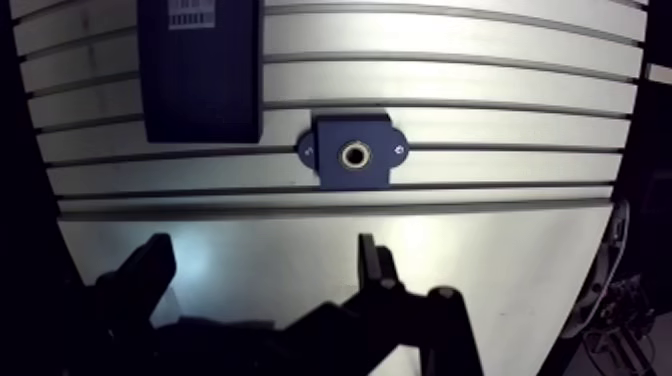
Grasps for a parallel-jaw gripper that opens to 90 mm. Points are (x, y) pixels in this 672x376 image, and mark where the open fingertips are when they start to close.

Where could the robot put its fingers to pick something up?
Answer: [[313, 178], [393, 174]]

